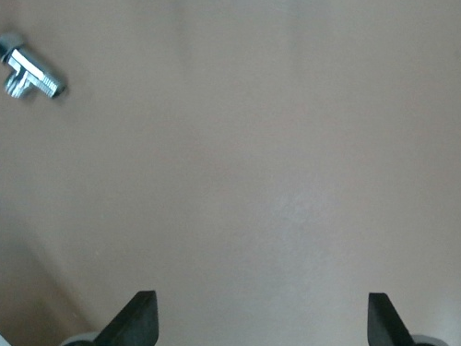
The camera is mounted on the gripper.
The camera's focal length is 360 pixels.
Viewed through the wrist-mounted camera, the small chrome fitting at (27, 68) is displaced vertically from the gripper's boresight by 5.6 in up.
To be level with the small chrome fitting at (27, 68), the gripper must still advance 6.1 in.
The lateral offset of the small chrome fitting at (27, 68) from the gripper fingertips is 8.4 in left.
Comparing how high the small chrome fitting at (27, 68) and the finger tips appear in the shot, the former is higher.
